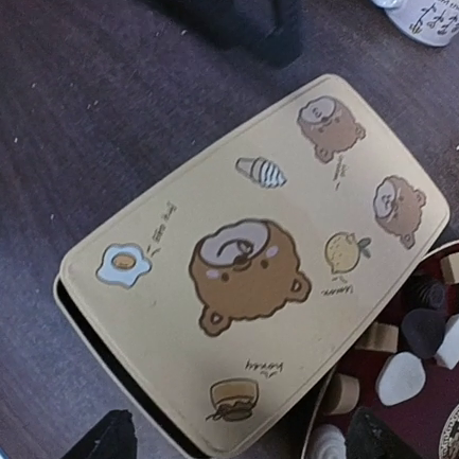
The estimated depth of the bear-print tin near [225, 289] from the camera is 154 millimetres.
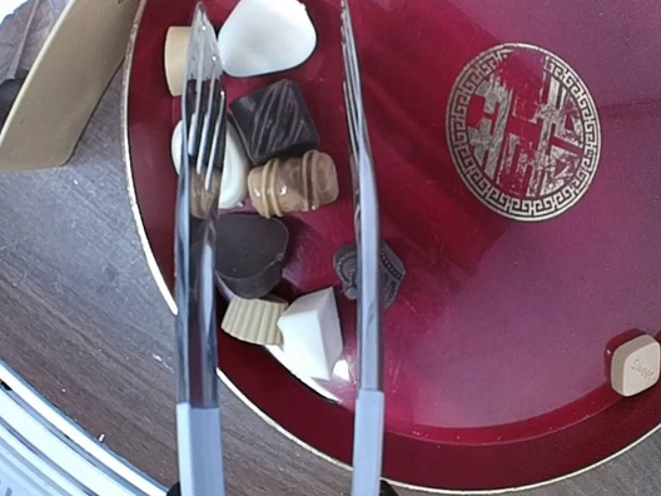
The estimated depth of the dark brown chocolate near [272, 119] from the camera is 138 millimetres.
